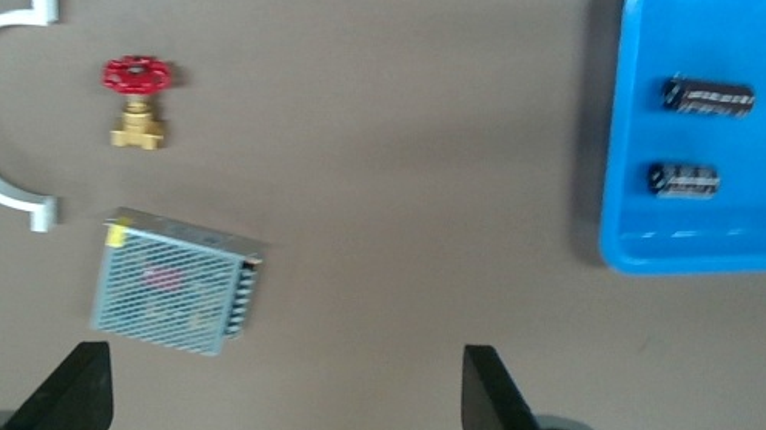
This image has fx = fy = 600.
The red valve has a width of 49 mm.
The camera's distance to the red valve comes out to 455 mm.
